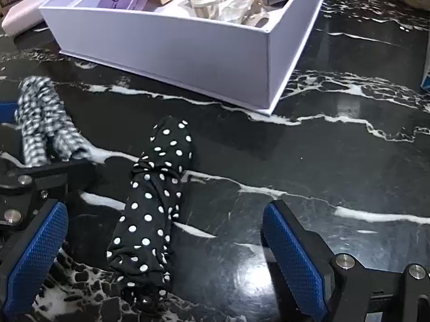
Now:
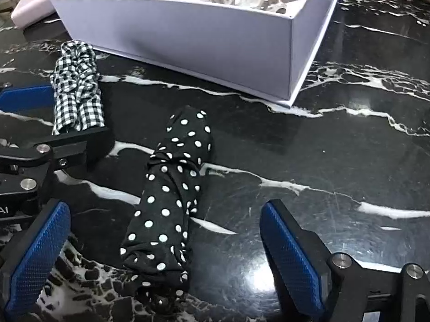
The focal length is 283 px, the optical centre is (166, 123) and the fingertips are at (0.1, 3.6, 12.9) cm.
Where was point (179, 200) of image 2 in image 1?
[161, 206]
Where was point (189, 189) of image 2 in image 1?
[170, 196]
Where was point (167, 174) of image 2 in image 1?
[149, 181]
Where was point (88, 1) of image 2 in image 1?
[75, 12]
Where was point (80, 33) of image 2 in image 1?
[68, 42]
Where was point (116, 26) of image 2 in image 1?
[103, 37]
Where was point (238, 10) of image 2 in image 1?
[218, 24]
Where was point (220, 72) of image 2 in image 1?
[202, 82]
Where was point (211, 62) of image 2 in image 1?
[194, 73]
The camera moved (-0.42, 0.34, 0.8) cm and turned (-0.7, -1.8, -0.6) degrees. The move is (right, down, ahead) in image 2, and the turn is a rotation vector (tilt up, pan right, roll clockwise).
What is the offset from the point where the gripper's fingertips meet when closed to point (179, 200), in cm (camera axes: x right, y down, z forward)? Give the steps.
Same point in image 1: (161, 206)
Lens distortion: small
With the camera's turn undone = (161, 206) rotated by (0.7, 1.8, 0.6) degrees = (169, 202)
Disparity in x = 169 - 179 = -10 px
Pixels from centre = 169 - 166 = 3 px
Depth = (focal length × move right - pixels from centre × move ahead) / disparity = (283 × (-0.42) - 3 × 0.8) / (-10) = (-118.86 - 2.4) / (-10) = -121.26 / (-10) = 12.1 cm
Right of the camera = (x - centre x) × depth / focal length = (179 - 166) × 12.1 / 283 = 0.6 cm
Down from the camera = (y - centre y) × depth / focal length = (200 - 123) × 12.1 / 283 = 3.3 cm
Offset = (right, down, depth) - fingertips = (0.6, 3.3, 12.1) - (0.1, 3.6, 12.9) = (0.5, -0.3, -0.8) cm
Between the fingers? yes
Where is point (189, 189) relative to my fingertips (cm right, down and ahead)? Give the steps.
Same point in image 1: (170, 196)
Lens distortion: small
With the camera's turn undone = (170, 196) rotated by (0.7, 1.8, 0.6) degrees = (178, 192)
Disparity in x = 178 - 189 = -11 px
Pixels from centre = 178 - 166 = 12 px
Depth = (focal length × move right - pixels from centre × move ahead) / disparity = (283 × (-0.42) - 12 × 0.8) / (-11) = (-118.86 - 9.6) / (-11) = -128.46 / (-11) = 11.7 cm
Right of the camera = (x - centre x) × depth / focal length = (189 - 166) × 11.7 / 283 = 1.0 cm
Down from the camera = (y - centre y) × depth / focal length = (189 - 123) × 11.7 / 283 = 2.7 cm
Offset = (right, down, depth) - fingertips = (1.0, 2.7, 11.7) - (0.1, 3.6, 12.9) = (0.9, -0.9, -1.2) cm
Between the fingers? maybe
